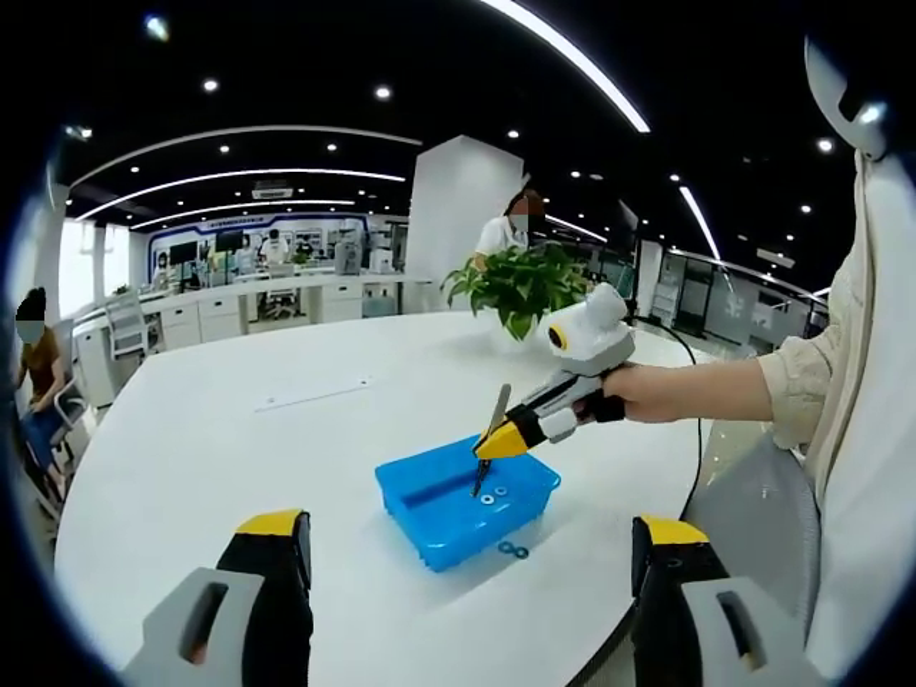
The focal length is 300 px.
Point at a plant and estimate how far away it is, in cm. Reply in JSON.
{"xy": [525, 285], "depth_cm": 70.6}
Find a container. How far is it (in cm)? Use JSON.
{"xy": [450, 525], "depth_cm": 29.1}
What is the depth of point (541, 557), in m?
0.26
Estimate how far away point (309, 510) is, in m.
0.28
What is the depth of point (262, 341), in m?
0.78
